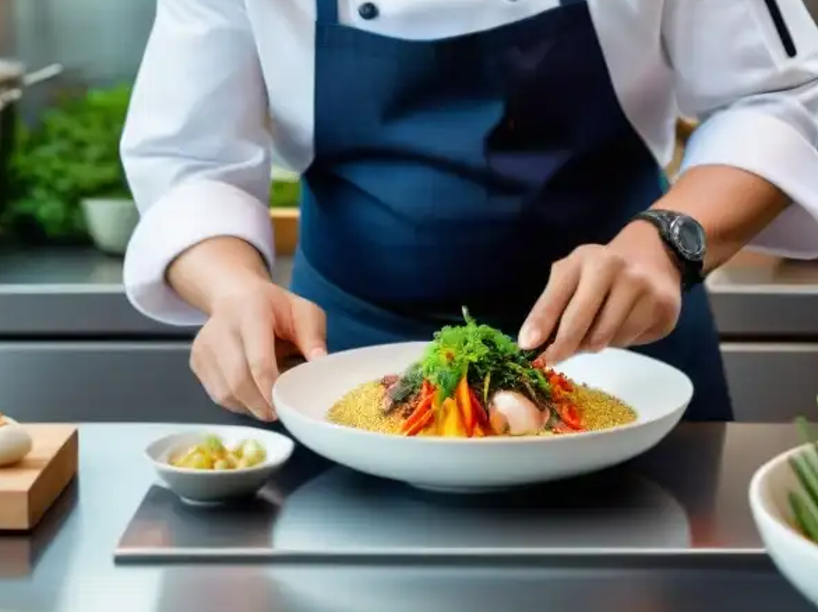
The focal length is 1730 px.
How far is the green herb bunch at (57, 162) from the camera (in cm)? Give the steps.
Edges: (70, 95), (70, 241)
Real span ≈ 26.7 cm
Span in pixels = 241 − 95 = 146 px
Distance from the camera = focal length × real span / span in pixels = 1730 × 26.7 / 146 = 316.4 cm
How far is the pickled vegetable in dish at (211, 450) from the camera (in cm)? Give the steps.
Edges: (170, 457), (266, 457)
Real span ≈ 8.4 cm
Span in pixels = 266 − 170 = 96 px
Distance from the camera = focal length × real span / span in pixels = 1730 × 8.4 / 96 = 151.4 cm
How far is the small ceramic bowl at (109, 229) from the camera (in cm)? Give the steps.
Edges: (109, 196), (109, 254)
Real span ≈ 10.2 cm
Span in pixels = 254 − 196 = 58 px
Distance from the camera = focal length × real span / span in pixels = 1730 × 10.2 / 58 = 304.2 cm
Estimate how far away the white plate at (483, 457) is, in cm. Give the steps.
Edges: (273, 402), (681, 418)
Real span ≈ 33.8 cm
Span in pixels = √((681 − 273)² + (418 − 402)²) = 408 px
Distance from the camera = focal length × real span / span in pixels = 1730 × 33.8 / 408 = 143.3 cm
